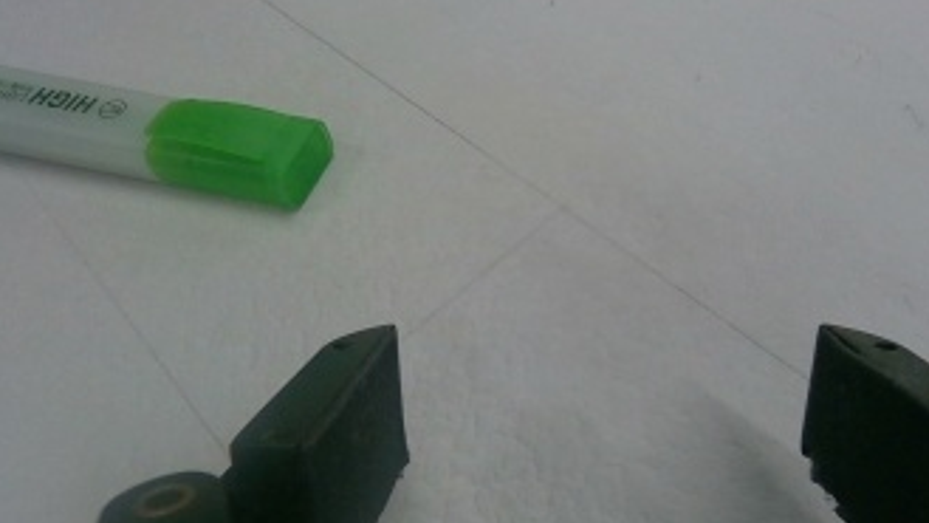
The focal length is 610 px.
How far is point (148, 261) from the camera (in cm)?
15.0
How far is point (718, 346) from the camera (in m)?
0.13
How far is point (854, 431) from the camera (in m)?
0.08
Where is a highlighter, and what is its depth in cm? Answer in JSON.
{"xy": [151, 131], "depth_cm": 15.2}
